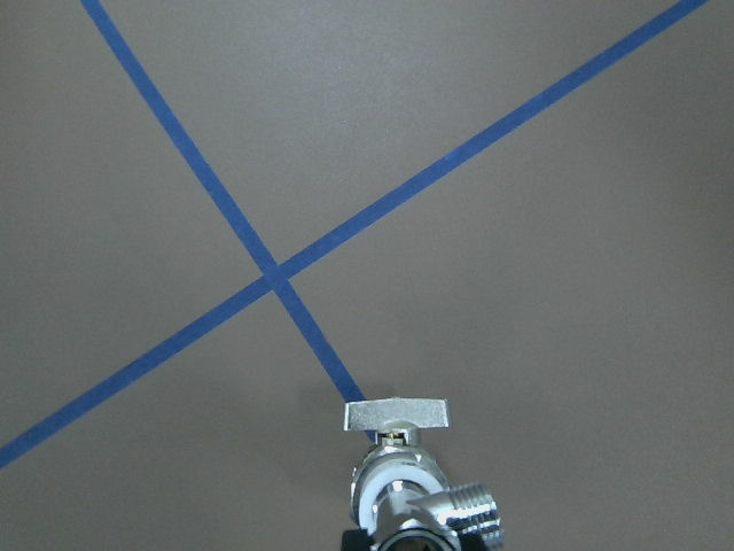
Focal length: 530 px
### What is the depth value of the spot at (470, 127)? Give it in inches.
The depth is 12.6 inches.

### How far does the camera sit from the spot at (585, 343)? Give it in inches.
The depth is 11.6 inches.

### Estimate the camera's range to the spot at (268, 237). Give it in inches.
I'd say 12.3 inches.

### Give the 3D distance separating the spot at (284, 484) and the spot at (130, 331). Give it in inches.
Roughly 4.9 inches.

